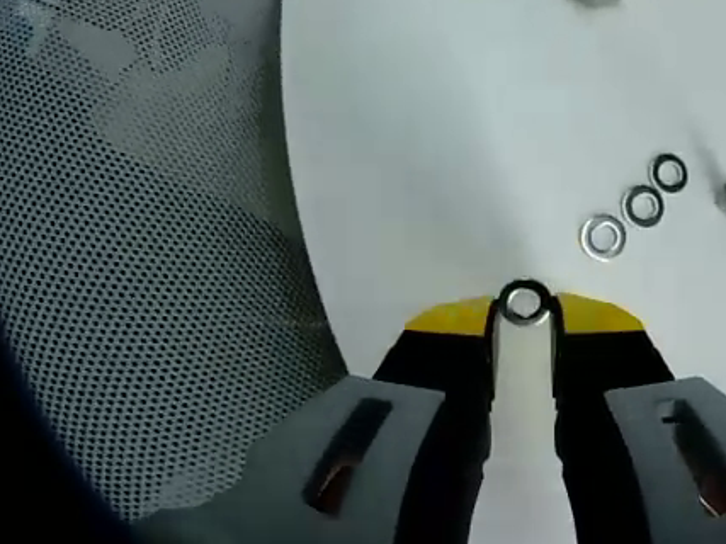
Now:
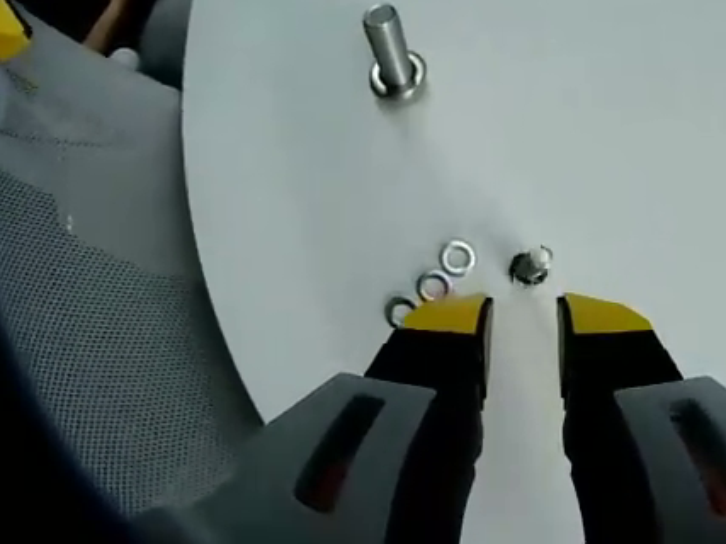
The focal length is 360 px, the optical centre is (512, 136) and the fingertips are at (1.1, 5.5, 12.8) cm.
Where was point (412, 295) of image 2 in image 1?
[618, 211]
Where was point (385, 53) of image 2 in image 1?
out of view
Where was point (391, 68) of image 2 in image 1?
out of view
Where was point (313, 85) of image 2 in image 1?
out of view
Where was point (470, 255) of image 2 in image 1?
[682, 174]
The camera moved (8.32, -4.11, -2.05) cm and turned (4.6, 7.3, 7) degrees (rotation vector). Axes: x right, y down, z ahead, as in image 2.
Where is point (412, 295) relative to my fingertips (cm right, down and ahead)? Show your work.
In image 1: (618, 211)
Lens distortion: too large to triangulate
Depth ≈ 16.8 cm
Right of the camera ≈ -5.2 cm
Down from the camera ≈ 8.3 cm
Offset = (right, down, depth) - fingertips = (-5.2, 8.3, 16.8) - (1.1, 5.5, 12.8) = (-6.3, 2.8, 4.0) cm
Would the fingertips close on that exact spot? no
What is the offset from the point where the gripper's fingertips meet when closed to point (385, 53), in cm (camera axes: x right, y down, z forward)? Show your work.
In image 1: out of view, so can't triangulate
Depth ≈ 18.1 cm
Right of the camera ≈ -6.8 cm
Down from the camera ≈ -4.4 cm
Offset = (right, down, depth) - fingertips = (-6.8, -4.4, 18.1) - (1.1, 5.5, 12.8) = (-7.9, -9.9, 5.3) cm
Would the fingertips close on that exact spot? no
